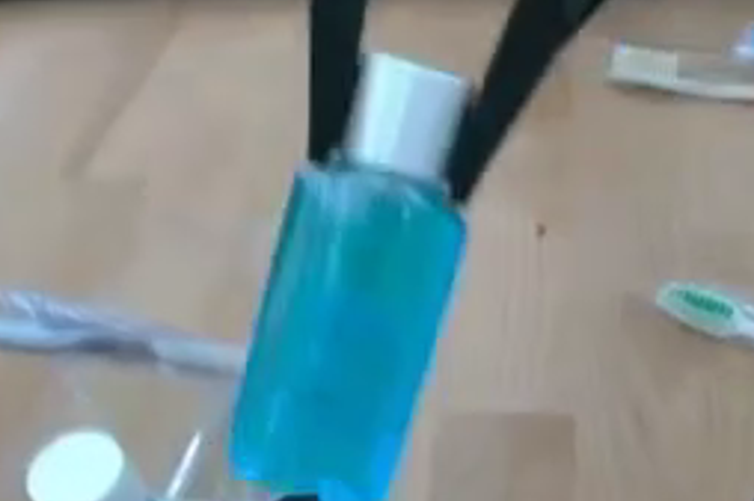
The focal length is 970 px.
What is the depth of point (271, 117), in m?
0.459
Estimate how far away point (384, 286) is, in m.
0.182
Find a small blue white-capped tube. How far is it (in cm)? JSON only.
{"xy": [90, 493], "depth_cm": 21.5}
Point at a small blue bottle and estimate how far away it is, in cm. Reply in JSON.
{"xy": [366, 259], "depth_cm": 17.9}
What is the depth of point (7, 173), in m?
0.449
